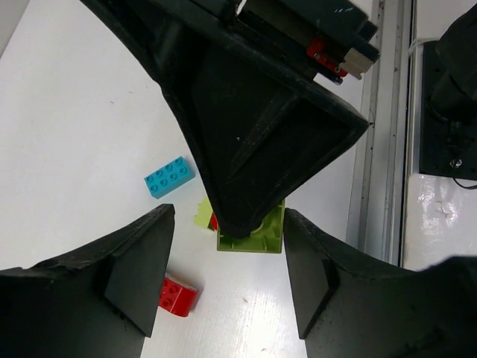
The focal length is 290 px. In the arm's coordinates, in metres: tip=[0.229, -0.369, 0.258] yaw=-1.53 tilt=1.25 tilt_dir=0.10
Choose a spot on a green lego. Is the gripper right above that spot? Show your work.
Green lego: pixel (264, 240)
Spot straight below the gripper: (226, 214)
Error right in the picture ≈ 0.018 m
Error up in the picture ≈ -0.014 m
Picture right, in the arm's axes = (cos(yaw), sin(yaw)) = (cos(-1.53), sin(-1.53)) = (0.041, -0.999)
Picture up, in the arm's axes = (-sin(yaw), cos(yaw)) = (0.999, 0.041)
Move = error right × picture right + error up × picture up = 0.018 × (0.041, -0.999) + (-0.014) × (0.999, 0.041) = (-0.013, -0.019) m
New position = tip + move = (0.229, -0.369) + (-0.013, -0.019) = (0.216, -0.388) m
Length of the move = √((-0.013)² + (-0.019)²) = 0.023 m
Lined up (within 0.02 m)? 0.023 ≥ 0.02, so no
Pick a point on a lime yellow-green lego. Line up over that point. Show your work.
Lime yellow-green lego: pixel (204, 214)
Spot straight below the gripper: (226, 214)
Error right in the picture ≈ -0.079 m
Error up in the picture ≈ 0.056 m
Picture right, in the arm's axes = (cos(yaw), sin(yaw)) = (cos(-1.53), sin(-1.53)) = (0.041, -0.999)
Picture up, in the arm's axes = (-sin(yaw), cos(yaw)) = (0.999, 0.041)
Move = error right × picture right + error up × picture up = -0.079 × (0.041, -0.999) + 0.056 × (0.999, 0.041) = (0.053, 0.081) m
New position = tip + move = (0.229, -0.369) + (0.053, 0.081) = (0.282, -0.288) m
Length of the move = √(0.053² + 0.081²) = 0.097 m
Already lined up (within 0.02 m)? 0.097 ≥ 0.02, so no
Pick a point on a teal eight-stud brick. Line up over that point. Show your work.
Teal eight-stud brick: pixel (173, 175)
Spot straight below the gripper: (226, 214)
Error right in the picture ≈ -0.129 m
Error up in the picture ≈ 0.115 m
Picture right, in the arm's axes = (cos(yaw), sin(yaw)) = (cos(-1.53), sin(-1.53)) = (0.041, -0.999)
Picture up, in the arm's axes = (-sin(yaw), cos(yaw)) = (0.999, 0.041)
Move = error right × picture right + error up × picture up = -0.129 × (0.041, -0.999) + 0.115 × (0.999, 0.041) = (0.110, 0.134) m
New position = tip + move = (0.229, -0.369) + (0.110, 0.134) = (0.339, -0.235) m
Length of the move = √(0.110² + 0.134²) = 0.173 m
Already lined up (within 0.02 m)? 0.173 ≥ 0.02, so no
